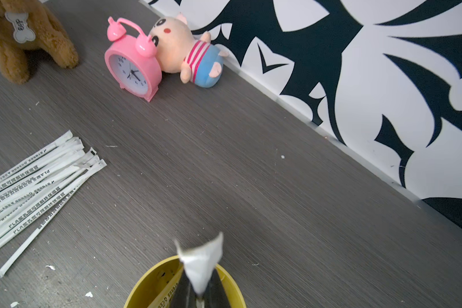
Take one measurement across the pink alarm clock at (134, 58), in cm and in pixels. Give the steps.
True span ≈ 9.9 cm
Endpoints: (104, 56), (157, 61)
Span in pixels = sqrt((157 - 104)^2 + (61 - 56)^2) = 53 px
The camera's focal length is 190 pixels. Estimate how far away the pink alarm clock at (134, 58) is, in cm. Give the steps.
Depth = focal length * true span / span in pixels = 190 * 9.9 / 53 = 35.5 cm
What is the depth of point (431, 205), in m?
0.402
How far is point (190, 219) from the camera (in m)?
0.352
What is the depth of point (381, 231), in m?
0.377
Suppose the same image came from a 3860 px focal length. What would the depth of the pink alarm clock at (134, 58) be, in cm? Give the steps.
Depth = focal length * true span / span in pixels = 3860 * 9.9 / 53 = 721.0 cm
